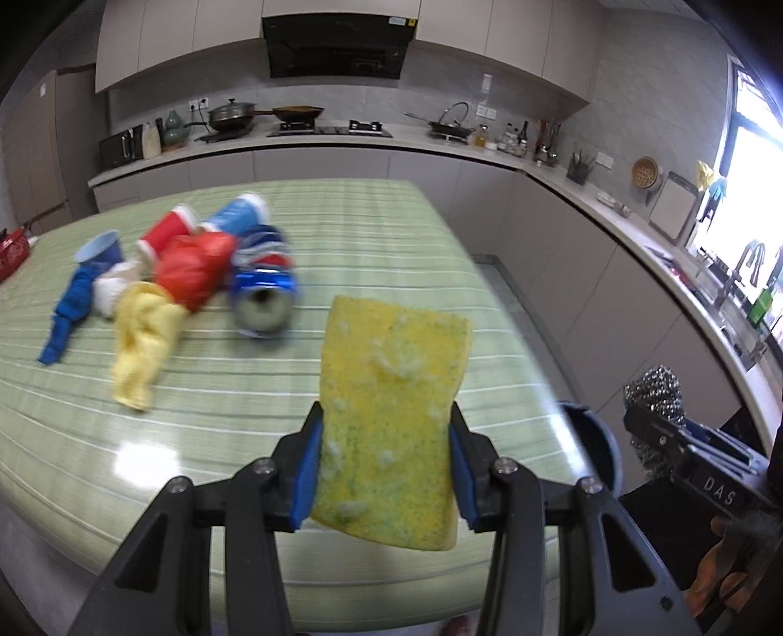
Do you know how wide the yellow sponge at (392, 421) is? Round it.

5 cm.

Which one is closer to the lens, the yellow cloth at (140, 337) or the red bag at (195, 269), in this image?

The yellow cloth.

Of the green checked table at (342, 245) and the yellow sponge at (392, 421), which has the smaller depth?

The yellow sponge.

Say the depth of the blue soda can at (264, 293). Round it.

21 cm.

